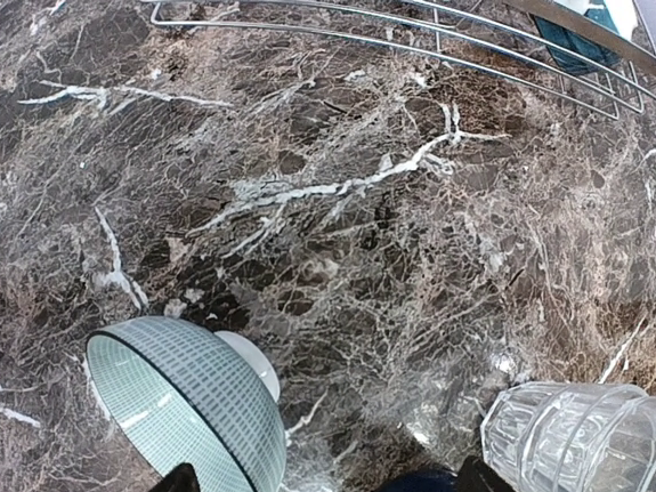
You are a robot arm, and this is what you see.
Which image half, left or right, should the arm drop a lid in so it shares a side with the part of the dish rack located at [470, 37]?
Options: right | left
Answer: right
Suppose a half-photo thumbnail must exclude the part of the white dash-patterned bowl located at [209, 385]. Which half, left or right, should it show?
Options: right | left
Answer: right
